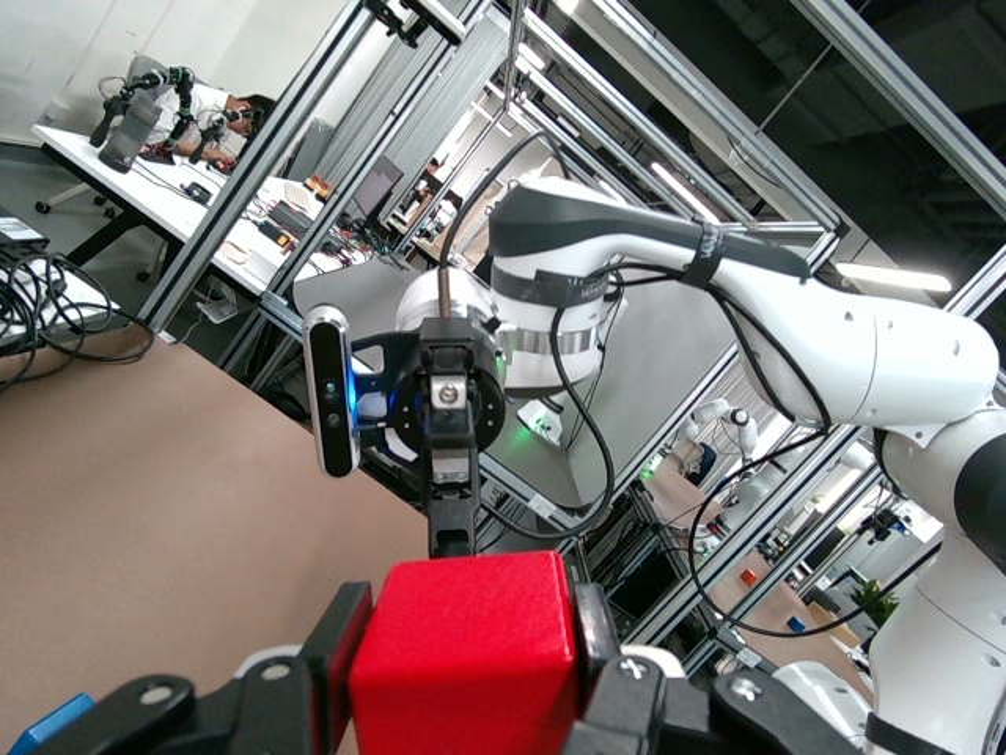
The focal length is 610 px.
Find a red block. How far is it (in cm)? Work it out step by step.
Location: (466, 659)
Edge pixels: (352, 666), (573, 651)
Span in pixels = √((573 − 352)² + (666 − 651)²) = 222 px
Physical span ≈ 4.6 cm
Distance from the camera = focal length × physical span ÷ span in pixels = 610 × 4.6 ÷ 222 = 12.6 cm
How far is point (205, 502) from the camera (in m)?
0.834
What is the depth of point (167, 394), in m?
0.983
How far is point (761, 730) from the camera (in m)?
0.095
